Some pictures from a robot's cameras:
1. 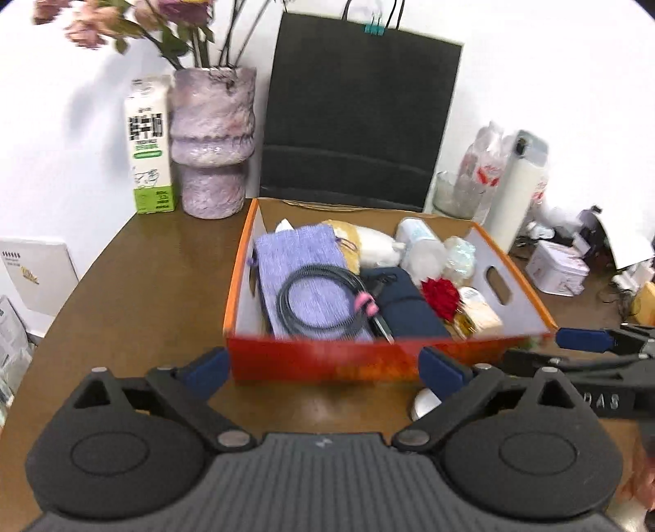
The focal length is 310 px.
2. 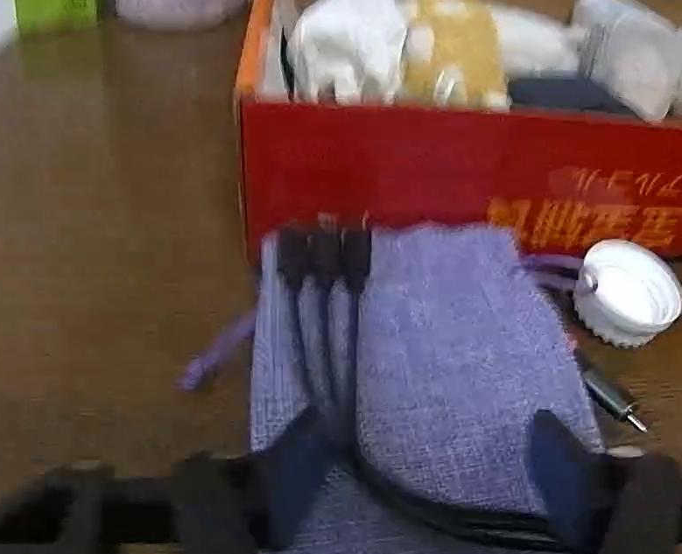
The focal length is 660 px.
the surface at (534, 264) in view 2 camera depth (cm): 24
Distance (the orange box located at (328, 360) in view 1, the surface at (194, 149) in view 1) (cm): 33
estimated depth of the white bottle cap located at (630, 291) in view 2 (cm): 22
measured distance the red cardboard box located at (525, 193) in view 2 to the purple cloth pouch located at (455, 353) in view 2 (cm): 7
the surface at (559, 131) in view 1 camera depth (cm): 45
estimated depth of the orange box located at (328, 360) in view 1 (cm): 23
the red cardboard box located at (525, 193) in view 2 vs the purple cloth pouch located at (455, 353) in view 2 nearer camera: purple cloth pouch
